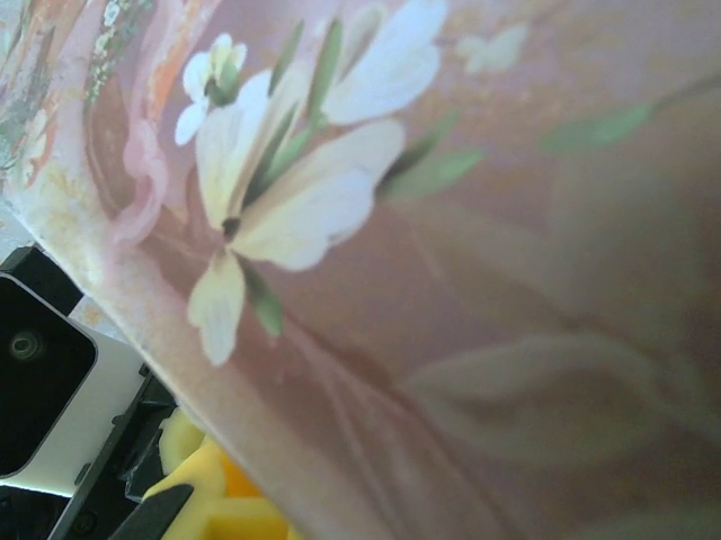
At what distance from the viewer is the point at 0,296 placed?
0.12 metres

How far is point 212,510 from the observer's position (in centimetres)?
5.7
